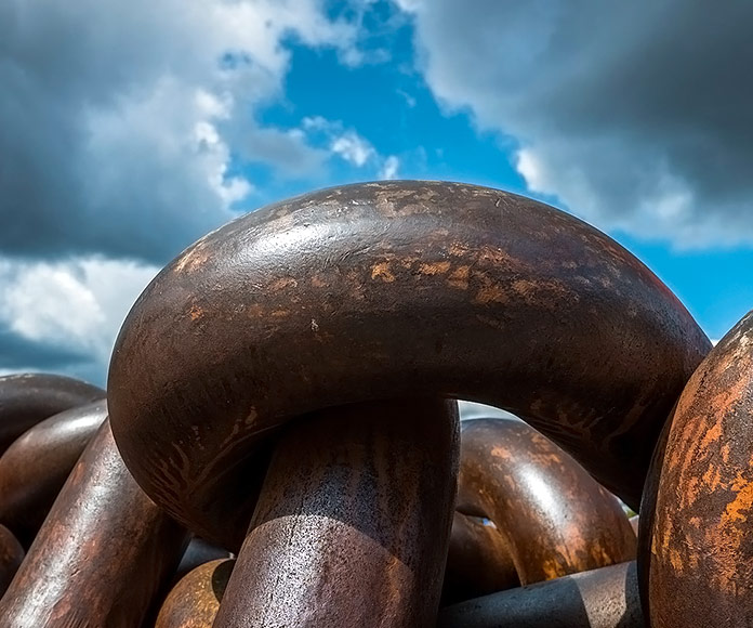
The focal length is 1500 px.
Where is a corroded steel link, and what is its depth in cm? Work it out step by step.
Pixel: (390, 334)
Edges: (113, 364), (684, 308)
Size in pixels = √((684 - 113)² + (364 - 308)²) = 574 px
Real size ≈ 43.0 cm
Depth = focal length × real size / size in pixels = 1500 × 43.0 / 574 = 112.4 cm
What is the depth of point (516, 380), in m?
1.111
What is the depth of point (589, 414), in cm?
115.7
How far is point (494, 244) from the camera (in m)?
1.102
